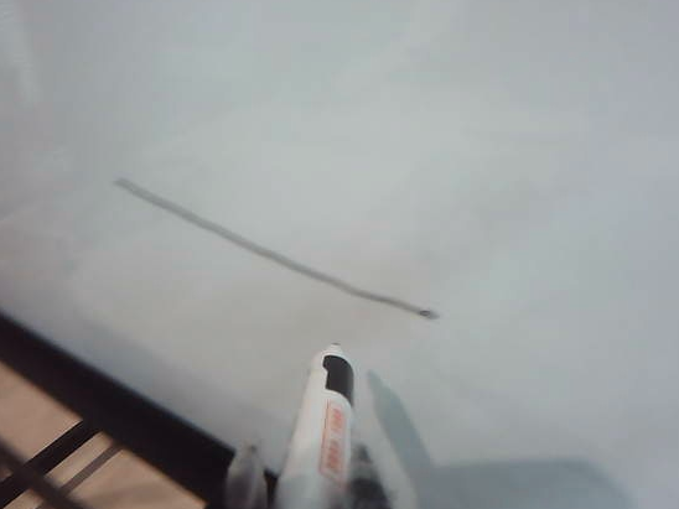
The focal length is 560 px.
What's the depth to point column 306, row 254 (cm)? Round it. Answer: About 24 cm
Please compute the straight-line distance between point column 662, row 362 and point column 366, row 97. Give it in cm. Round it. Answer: About 12 cm
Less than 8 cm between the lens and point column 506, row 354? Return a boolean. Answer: False
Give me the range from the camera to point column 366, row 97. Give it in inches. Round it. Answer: About 7 in
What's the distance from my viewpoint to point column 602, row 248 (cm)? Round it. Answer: About 16 cm
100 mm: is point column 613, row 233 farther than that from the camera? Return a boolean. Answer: True
